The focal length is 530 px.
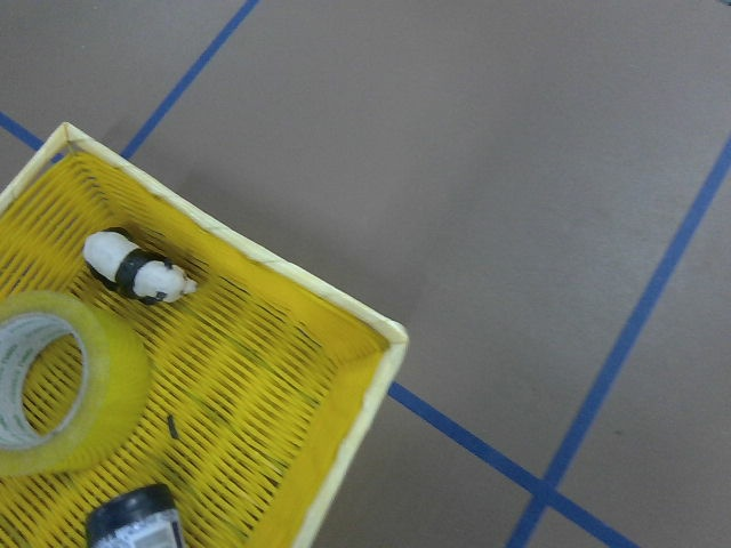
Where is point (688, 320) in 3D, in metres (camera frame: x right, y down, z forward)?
(0.215, 0.032, 0.350)

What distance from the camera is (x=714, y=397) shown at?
1.095 feet

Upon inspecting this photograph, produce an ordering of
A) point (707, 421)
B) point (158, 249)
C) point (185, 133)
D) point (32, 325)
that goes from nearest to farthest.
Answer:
point (707, 421)
point (32, 325)
point (158, 249)
point (185, 133)

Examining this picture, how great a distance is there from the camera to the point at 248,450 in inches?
13.55

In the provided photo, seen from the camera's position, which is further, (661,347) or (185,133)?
(185,133)

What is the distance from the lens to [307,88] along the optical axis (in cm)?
43.9

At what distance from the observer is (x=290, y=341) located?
1.200 ft

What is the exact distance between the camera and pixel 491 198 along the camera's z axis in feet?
1.283

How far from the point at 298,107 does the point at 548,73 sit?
0.665 feet

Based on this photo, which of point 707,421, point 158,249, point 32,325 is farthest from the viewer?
point 158,249

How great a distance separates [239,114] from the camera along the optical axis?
17.25 inches

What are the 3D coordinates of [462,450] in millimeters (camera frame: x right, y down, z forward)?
(62, 115, 338)

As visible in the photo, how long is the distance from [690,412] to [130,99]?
0.488 metres

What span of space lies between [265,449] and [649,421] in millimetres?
246

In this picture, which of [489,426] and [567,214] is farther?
[567,214]

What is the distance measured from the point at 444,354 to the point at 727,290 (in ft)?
0.637

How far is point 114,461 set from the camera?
356 millimetres

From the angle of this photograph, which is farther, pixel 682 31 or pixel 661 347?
pixel 682 31

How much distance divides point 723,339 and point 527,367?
0.422ft

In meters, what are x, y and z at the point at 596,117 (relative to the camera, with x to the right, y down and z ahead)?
(0.177, -0.119, 0.402)

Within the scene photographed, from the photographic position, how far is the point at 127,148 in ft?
1.441

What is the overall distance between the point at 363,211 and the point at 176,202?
0.135m

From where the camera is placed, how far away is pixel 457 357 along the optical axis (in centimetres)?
35.7
